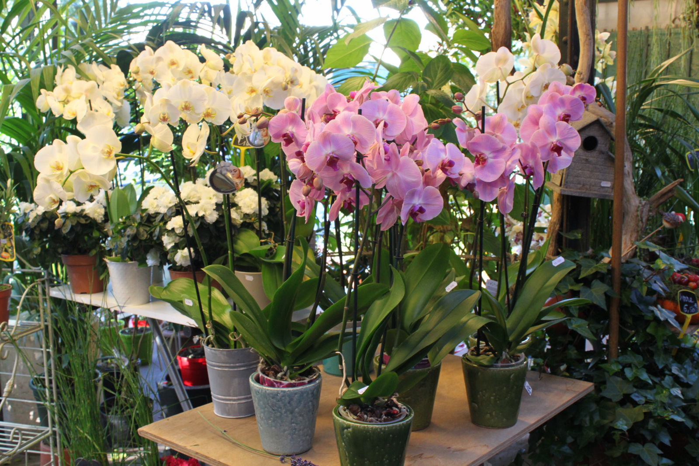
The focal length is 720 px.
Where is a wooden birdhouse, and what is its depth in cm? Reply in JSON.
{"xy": [588, 163], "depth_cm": 193.9}
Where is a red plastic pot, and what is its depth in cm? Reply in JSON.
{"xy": [83, 274], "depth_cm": 220.7}
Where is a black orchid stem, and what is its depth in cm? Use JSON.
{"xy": [189, 247], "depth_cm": 150.8}
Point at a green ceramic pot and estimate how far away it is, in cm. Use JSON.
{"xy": [494, 392], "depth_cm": 144.4}
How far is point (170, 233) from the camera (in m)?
1.900
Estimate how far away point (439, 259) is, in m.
1.399
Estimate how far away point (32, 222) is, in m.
2.153
